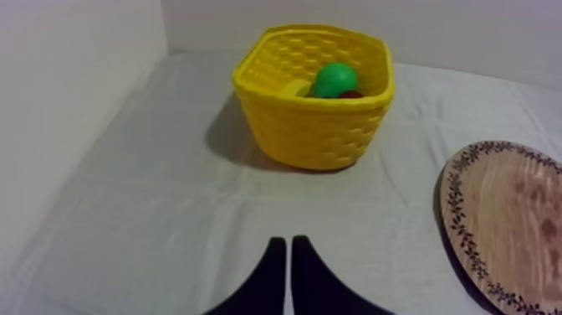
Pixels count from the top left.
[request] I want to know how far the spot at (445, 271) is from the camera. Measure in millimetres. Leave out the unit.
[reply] 282
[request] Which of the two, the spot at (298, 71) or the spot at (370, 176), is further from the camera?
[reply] spot at (298, 71)
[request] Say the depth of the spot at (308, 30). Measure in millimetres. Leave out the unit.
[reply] 482
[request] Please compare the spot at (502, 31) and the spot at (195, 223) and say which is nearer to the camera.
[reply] spot at (195, 223)
